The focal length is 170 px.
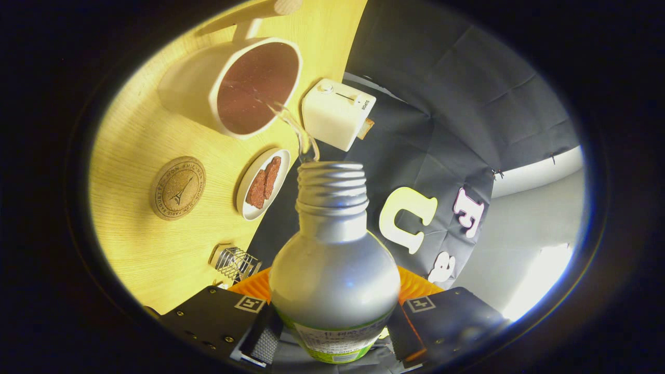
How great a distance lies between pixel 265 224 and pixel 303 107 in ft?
1.74

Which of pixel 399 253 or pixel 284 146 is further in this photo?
pixel 399 253

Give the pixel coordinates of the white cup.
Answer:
[249, 85]

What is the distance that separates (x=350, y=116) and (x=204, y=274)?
528mm

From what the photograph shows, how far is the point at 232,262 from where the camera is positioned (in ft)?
1.02

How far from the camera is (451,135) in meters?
0.90

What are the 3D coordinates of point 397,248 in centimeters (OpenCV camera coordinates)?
(30.2, 30.9, 76.4)

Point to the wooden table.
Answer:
[135, 234]

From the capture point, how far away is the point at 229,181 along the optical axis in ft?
0.84

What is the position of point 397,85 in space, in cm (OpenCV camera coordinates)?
(34.3, -70.4, 73.0)

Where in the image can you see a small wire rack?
[237,262]

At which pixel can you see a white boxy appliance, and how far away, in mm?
(337, 111), 335 mm

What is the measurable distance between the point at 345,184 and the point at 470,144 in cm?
131.5

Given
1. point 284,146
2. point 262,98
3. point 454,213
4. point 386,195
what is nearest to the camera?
point 262,98

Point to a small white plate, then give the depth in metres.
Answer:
(262, 184), 0.370 metres

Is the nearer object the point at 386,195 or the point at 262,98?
the point at 262,98

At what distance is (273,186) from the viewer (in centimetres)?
44.2

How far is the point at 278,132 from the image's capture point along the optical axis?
1.135 feet

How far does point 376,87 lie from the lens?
809mm

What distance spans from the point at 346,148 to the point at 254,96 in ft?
1.32

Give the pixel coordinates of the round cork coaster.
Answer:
(177, 188)

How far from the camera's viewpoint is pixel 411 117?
834mm

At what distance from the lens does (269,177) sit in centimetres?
38.5
